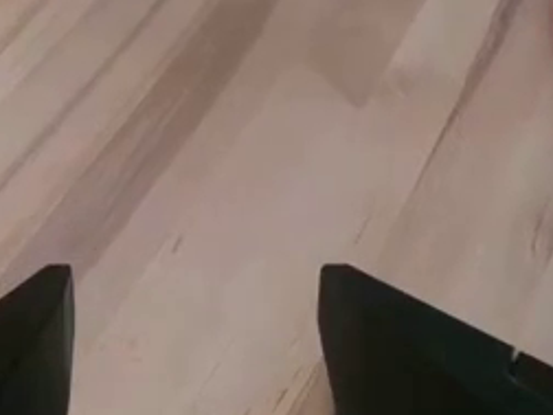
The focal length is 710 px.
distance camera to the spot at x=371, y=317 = 0.092 m
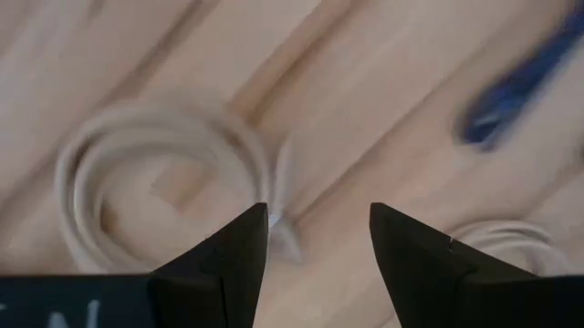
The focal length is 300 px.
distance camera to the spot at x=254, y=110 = 0.195 m
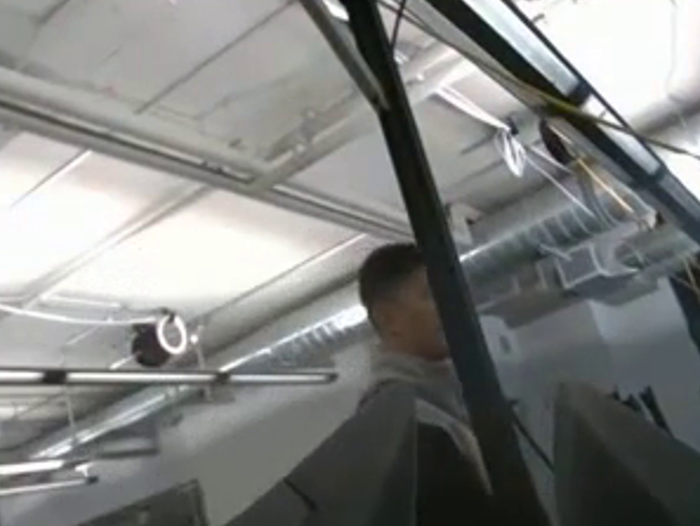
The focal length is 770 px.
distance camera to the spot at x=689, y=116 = 4.415 m
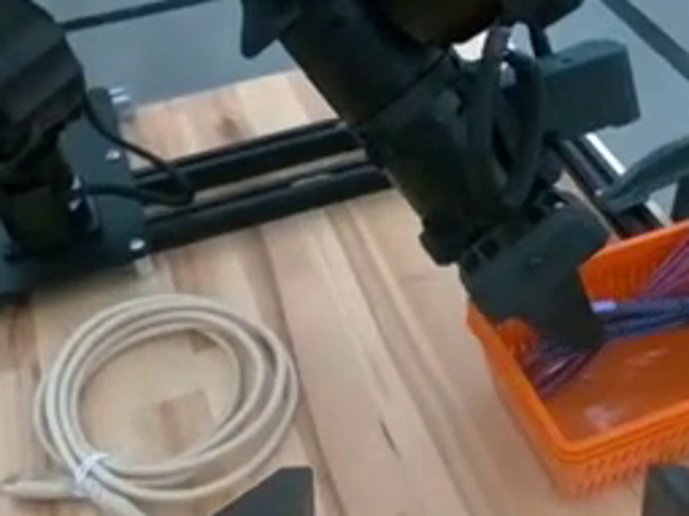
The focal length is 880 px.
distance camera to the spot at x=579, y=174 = 0.630 m
